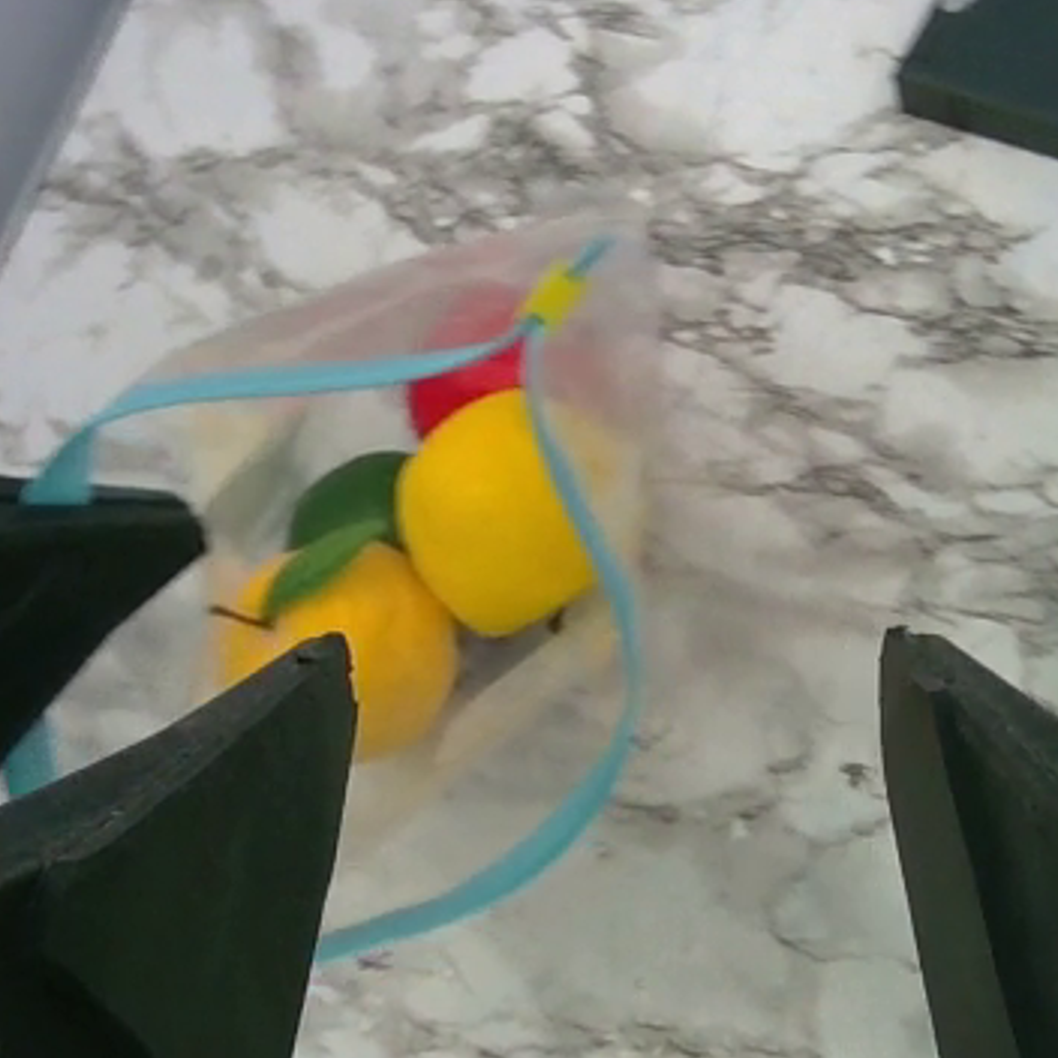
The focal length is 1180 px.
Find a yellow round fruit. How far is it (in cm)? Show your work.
Location: (401, 638)
Edges: (248, 583), (450, 696)
Span in the image = sqrt((450 - 248)^2 + (696 - 583)^2) = 231 px
Real span ≈ 7.3 cm
Depth = focal length * real span / span in the image = 1180 * 7.3 / 231 = 37.3 cm
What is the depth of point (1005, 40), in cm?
43.5
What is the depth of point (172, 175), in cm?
59.7
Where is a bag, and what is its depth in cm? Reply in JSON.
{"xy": [413, 506], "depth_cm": 35.9}
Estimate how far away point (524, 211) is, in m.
0.52
